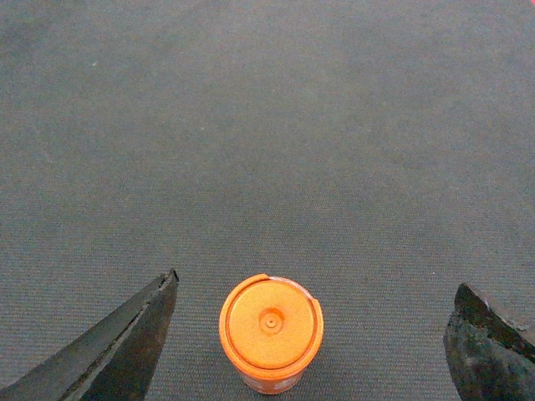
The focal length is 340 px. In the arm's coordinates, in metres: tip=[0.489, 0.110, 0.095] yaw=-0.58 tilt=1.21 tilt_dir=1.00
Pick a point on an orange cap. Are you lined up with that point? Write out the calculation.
Orange cap: pixel (272, 333)
Going straight down, the gripper lands at: (295, 339)
Error right in the picture ≈ -0.010 m
Error up in the picture ≈ 0.002 m
Picture right, in the arm's axes = (cos(yaw), sin(yaw)) = (cos(-0.58), sin(-0.58)) = (0.836, -0.548)
Picture up, in the arm's axes = (-sin(yaw), cos(yaw)) = (0.548, 0.836)
Move = error right × picture right + error up × picture up = -0.010 × (0.836, -0.548) + 0.002 × (0.548, 0.836) = (-0.007, 0.007) m
Target = tip + move = (0.489, 0.110) + (-0.007, 0.007) = (0.482, 0.117) m
Length of the move = √((-0.007)² + 0.007²) = 0.010 m
Lined up (within 0.02 m)? 0.010 < 0.02, so yes
